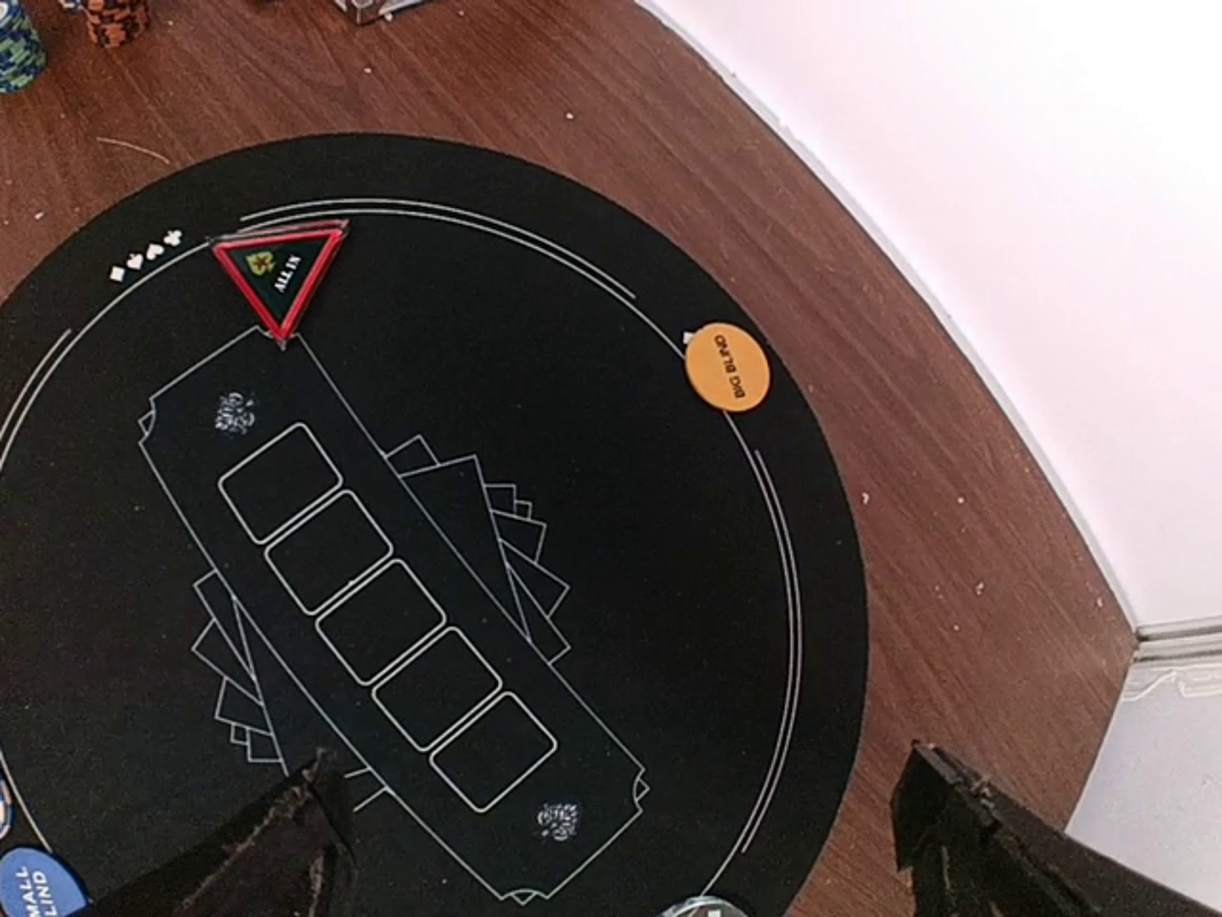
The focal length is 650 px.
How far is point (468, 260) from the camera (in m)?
0.298
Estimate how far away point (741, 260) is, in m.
0.362
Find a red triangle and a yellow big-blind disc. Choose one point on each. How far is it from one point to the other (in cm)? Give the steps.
Red triangle: at (277, 266), depth: about 25.9 cm
Yellow big-blind disc: at (728, 362), depth: about 33.1 cm
Offset in the image plane: about 21.5 cm
Depth offset = 33.1 - 25.9 = 7.2 cm
Distance = sqrt(offset in the image plane^2 + depth offset^2) = sqrt(21.5^2 + 7.2^2) = 22.7 cm
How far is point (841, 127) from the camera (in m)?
0.397
